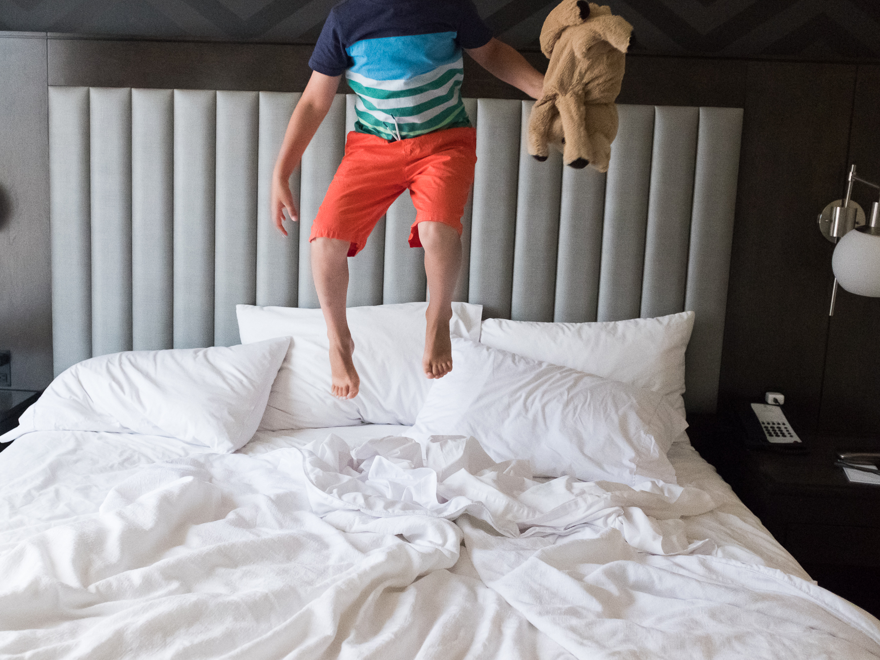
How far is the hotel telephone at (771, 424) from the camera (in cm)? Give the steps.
Opposite edges: (738, 405), (806, 449)
True size across the view ≈ 27.1 cm
Size in pixels = √((806 - 738)² + (449 - 405)²) = 81 px
Focal length ≈ 780 px
Depth = focal length × true size / size in pixels = 780 × 27.1 / 81 = 261.0 cm
